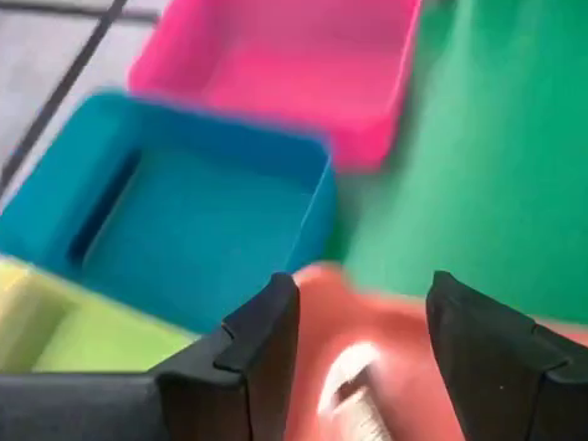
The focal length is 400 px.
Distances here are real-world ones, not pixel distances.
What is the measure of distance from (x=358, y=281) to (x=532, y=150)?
0.15 m

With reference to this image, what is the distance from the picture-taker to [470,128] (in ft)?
0.96

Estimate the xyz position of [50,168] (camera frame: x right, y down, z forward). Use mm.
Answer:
(-159, -34, 276)

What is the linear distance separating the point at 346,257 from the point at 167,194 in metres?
0.15

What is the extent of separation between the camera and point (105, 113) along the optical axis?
0.29 m

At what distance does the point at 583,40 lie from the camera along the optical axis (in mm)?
303

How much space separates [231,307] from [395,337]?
114mm

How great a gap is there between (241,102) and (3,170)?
0.814ft

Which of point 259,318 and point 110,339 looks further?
point 110,339

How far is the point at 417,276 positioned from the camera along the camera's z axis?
0.25m

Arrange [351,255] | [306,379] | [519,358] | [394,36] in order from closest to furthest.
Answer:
[519,358]
[306,379]
[351,255]
[394,36]

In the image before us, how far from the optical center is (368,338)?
225 mm

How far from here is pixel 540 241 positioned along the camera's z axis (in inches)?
9.59

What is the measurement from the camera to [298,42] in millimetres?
346

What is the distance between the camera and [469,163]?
0.28 m

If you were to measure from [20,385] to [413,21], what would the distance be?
0.978ft

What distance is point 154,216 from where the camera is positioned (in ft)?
1.06

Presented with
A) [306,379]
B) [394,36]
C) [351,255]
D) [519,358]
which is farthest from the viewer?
[394,36]

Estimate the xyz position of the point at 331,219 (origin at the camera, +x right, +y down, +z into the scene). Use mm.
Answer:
(26, -1, 273)

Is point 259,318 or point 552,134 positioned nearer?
point 259,318

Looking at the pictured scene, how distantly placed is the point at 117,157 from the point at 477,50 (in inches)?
11.89

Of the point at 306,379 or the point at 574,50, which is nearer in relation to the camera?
the point at 306,379

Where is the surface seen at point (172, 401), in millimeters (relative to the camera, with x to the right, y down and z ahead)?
(-11, 16, 37)
